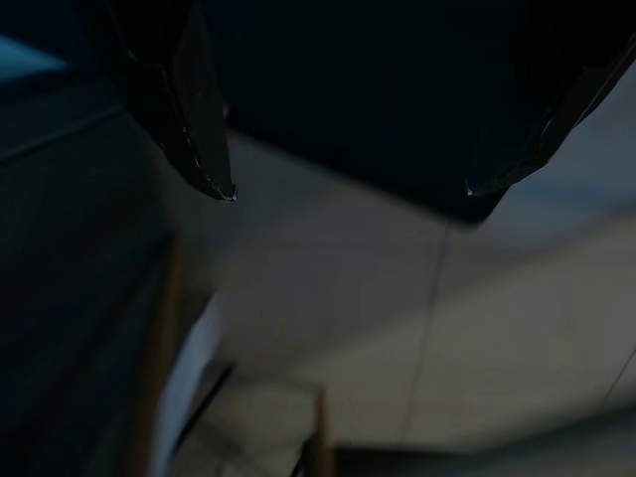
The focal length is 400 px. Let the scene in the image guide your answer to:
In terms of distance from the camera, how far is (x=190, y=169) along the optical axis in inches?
3.57

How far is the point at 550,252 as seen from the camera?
90.5 centimetres

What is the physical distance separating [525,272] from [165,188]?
2.791 ft

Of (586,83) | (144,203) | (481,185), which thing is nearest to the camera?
(586,83)

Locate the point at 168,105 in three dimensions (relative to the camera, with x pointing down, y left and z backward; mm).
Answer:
(-26, 28, -72)

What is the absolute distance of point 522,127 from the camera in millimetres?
79

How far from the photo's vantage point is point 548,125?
0.250 feet

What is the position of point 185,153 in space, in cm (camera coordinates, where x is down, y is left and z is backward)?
(-2.0, 2.9, -8.5)

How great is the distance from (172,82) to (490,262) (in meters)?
0.958

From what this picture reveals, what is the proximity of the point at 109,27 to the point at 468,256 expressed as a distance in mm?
938

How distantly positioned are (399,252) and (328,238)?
16.9 cm

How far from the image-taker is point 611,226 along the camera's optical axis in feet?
2.837

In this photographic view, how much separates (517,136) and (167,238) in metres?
0.882

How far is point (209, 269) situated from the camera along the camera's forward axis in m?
0.956

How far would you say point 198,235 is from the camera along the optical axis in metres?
0.912

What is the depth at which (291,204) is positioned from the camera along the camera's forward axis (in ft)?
2.850

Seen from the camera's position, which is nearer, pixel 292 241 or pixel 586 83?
pixel 586 83

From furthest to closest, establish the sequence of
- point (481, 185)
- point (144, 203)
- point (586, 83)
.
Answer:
1. point (144, 203)
2. point (481, 185)
3. point (586, 83)

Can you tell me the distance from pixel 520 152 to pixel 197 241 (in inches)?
35.42

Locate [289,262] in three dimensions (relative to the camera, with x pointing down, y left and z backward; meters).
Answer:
(0.041, 0.069, -0.938)

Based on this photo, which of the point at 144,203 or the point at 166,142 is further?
the point at 144,203

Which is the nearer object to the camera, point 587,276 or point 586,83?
point 586,83

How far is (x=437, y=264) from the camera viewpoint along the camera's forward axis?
0.927 m
